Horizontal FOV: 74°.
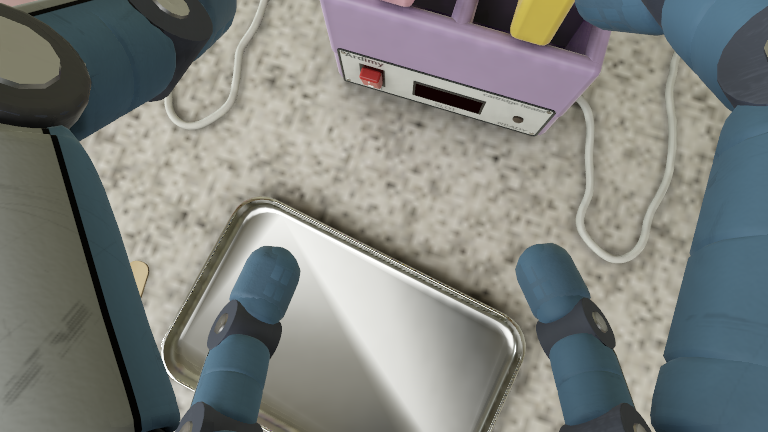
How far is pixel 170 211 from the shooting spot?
1.336 feet

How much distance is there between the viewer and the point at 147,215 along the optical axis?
1.335 feet

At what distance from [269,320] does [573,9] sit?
27.3cm

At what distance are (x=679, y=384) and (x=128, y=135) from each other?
0.45 metres

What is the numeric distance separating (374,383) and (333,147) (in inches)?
7.29

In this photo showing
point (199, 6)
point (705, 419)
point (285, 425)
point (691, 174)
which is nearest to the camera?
point (705, 419)

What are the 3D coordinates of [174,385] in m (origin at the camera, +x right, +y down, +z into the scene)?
(-0.157, 0.127, 0.386)

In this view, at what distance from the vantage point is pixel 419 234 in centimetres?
40.1

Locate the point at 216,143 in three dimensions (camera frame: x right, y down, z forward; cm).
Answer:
(-13.5, -5.9, 41.6)

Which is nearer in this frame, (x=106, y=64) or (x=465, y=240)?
(x=106, y=64)

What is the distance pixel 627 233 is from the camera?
1.305 feet

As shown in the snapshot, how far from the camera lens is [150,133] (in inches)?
16.46

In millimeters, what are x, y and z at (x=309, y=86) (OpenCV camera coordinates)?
(-61, -106, 422)

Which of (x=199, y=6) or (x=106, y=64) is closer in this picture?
(x=106, y=64)

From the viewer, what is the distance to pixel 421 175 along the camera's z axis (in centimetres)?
40.8

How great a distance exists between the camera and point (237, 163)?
41.3 cm

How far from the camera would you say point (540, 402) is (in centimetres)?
37.9

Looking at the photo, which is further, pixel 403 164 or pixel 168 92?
pixel 403 164

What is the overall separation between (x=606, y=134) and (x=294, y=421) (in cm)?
32.7

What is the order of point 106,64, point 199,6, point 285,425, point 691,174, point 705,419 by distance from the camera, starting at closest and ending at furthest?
point 705,419 < point 106,64 < point 199,6 < point 285,425 < point 691,174

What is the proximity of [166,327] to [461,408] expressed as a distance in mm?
230

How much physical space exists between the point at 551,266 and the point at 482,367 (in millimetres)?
247

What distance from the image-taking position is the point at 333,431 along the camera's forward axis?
0.38 m
